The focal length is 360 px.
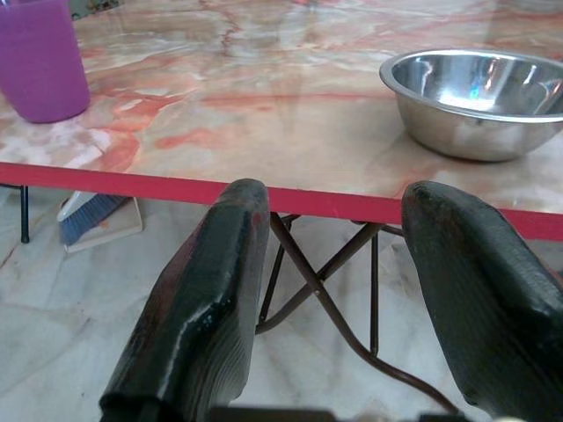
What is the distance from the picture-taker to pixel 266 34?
490mm

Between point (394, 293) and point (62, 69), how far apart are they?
972 mm

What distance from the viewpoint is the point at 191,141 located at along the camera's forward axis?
249 millimetres

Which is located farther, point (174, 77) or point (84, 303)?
point (84, 303)

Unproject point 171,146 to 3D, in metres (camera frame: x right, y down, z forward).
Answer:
(-0.074, -0.041, 0.244)

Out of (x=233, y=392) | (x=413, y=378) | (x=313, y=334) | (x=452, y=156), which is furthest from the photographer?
(x=313, y=334)

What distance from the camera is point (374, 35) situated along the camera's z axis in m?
0.468

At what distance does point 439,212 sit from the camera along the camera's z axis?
0.077 m

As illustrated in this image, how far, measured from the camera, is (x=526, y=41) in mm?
429

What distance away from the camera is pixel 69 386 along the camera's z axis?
0.847 m

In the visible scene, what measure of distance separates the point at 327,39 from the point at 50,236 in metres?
1.215

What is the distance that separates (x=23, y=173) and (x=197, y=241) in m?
0.236

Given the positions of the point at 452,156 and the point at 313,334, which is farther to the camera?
the point at 313,334

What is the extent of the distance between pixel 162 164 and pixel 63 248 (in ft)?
3.881

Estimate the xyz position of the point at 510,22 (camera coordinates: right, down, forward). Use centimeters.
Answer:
(33.8, -26.8, 51.7)

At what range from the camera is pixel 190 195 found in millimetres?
220

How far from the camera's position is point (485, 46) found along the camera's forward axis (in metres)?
0.420

